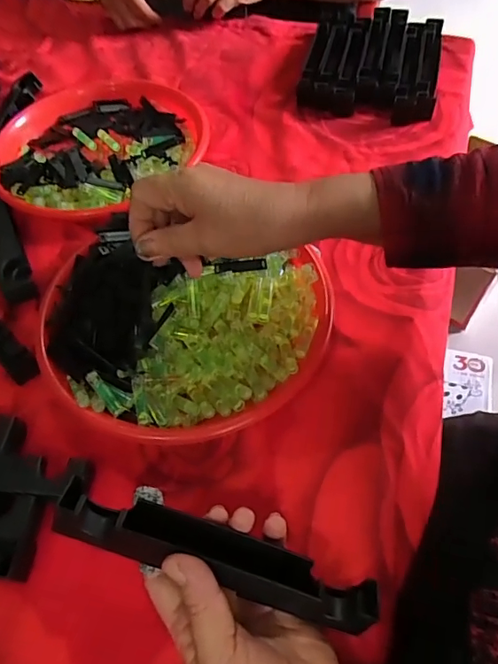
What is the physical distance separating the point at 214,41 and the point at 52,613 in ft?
2.49

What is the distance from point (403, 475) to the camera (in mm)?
378

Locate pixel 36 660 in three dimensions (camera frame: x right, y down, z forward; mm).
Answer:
(-139, 215, 320)

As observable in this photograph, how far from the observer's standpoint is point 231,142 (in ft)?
1.97

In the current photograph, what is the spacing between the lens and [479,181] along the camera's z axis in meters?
0.33

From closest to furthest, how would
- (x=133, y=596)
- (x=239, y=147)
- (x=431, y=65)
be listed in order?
(x=133, y=596), (x=239, y=147), (x=431, y=65)

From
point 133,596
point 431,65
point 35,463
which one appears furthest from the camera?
point 431,65

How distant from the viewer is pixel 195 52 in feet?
2.40

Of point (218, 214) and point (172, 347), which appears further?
point (172, 347)

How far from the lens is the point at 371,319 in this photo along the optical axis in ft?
1.47

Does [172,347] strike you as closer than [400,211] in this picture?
No

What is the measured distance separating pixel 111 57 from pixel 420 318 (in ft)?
1.97

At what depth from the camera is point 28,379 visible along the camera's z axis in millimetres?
427

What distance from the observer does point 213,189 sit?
0.33 metres

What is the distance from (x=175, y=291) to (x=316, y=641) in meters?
0.28

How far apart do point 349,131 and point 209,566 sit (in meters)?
0.52

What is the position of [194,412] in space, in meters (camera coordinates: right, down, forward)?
(-0.042, 0.062, 0.378)

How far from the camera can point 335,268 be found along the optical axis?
1.564 ft

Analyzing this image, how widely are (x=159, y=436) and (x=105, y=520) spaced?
0.09 metres

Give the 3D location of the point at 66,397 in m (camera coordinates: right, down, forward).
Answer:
(-0.146, 0.053, 0.392)

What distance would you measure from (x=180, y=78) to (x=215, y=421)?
533 millimetres

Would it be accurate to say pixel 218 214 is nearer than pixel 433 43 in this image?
Yes

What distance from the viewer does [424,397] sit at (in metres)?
0.41
